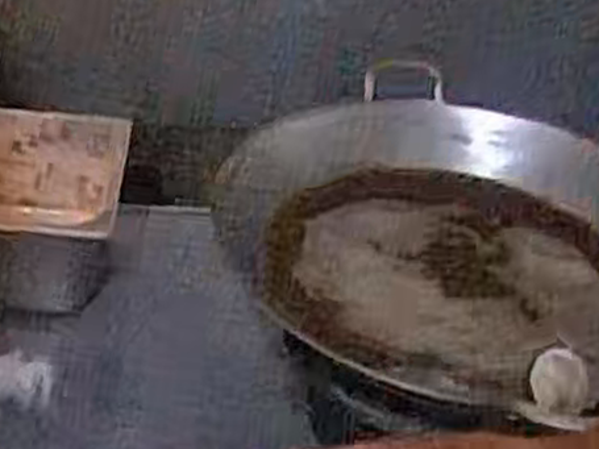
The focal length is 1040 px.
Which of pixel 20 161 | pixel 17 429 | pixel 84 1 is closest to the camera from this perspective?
pixel 84 1

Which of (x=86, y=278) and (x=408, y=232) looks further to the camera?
(x=86, y=278)

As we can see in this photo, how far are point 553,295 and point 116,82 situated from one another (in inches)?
19.96

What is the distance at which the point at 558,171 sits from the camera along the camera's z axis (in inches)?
45.64

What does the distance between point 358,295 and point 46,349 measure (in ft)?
1.25

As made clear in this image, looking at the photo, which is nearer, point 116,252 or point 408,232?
point 408,232

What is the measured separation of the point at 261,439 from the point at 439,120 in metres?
0.40

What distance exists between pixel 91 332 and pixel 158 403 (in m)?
0.11

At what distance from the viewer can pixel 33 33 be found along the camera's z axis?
1120 mm

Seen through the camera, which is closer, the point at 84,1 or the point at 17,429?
the point at 84,1

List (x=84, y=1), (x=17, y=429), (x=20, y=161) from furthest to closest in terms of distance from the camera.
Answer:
1. (x=20, y=161)
2. (x=17, y=429)
3. (x=84, y=1)

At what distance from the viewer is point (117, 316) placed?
116.8 cm

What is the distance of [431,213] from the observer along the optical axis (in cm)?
109.3

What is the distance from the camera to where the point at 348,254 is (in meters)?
1.01

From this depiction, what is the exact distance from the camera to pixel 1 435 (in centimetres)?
109.1

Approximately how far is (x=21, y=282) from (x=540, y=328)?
551mm

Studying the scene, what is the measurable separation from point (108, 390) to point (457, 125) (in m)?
0.48

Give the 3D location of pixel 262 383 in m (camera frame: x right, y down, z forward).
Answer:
(-0.042, 0.175, 1.162)

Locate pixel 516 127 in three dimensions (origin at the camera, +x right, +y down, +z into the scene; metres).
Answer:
(0.233, -0.106, 1.173)

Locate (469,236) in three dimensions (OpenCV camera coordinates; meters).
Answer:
(0.168, 0.011, 1.082)

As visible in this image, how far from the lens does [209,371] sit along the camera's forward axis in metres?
1.15

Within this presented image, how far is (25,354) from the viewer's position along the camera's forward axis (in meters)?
1.14

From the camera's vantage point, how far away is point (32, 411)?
110.6cm
